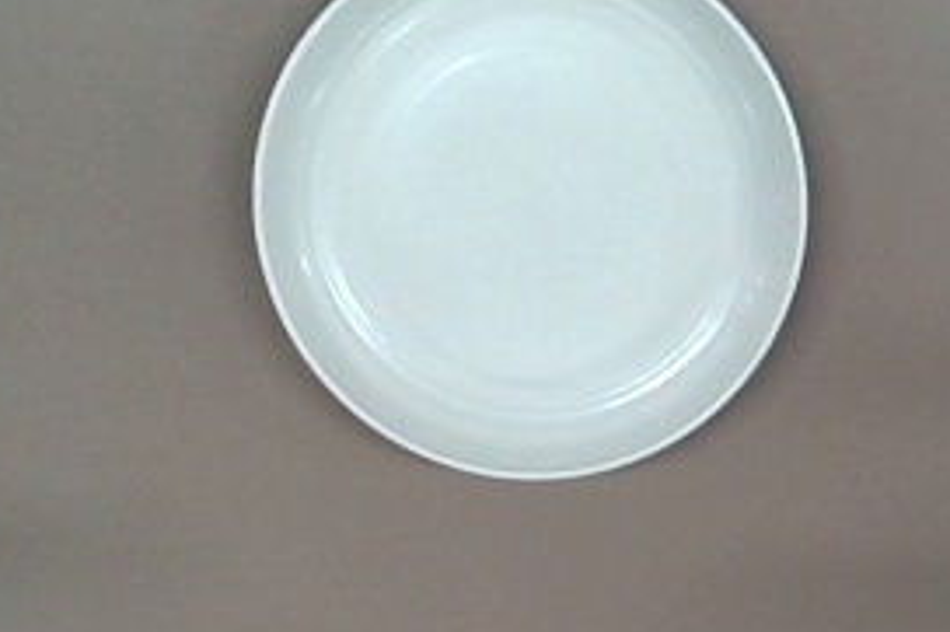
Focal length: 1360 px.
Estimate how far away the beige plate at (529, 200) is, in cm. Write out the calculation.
Physical span: about 19.8 cm
Opposite edges: (253, 202), (808, 202)
Apparent span = 808 - 253 = 555 px
Depth = focal length * physical span / apparent span = 1360 * 19.8 / 555 = 48.5 cm
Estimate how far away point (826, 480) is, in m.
0.544
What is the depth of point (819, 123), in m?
0.499
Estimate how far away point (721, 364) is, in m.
0.509
